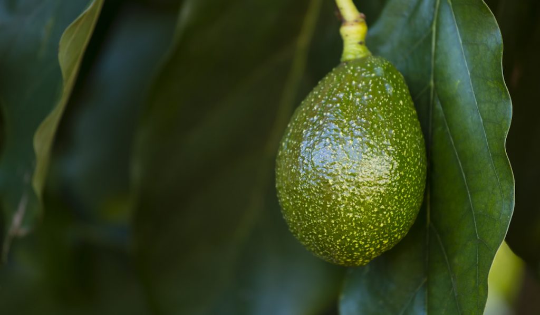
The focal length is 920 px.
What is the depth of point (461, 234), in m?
0.372
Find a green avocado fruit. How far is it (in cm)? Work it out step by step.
Pixel: (353, 163)
Endpoints: (338, 264), (369, 55)
Apparent size = sqrt((369 - 338)^2 + (264 - 55)^2) = 211 px
Real size: about 8.5 cm
Depth = focal length * real size / apparent size = 920 * 8.5 / 211 = 37.1 cm
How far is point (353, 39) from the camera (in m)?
0.405
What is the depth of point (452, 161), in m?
0.381
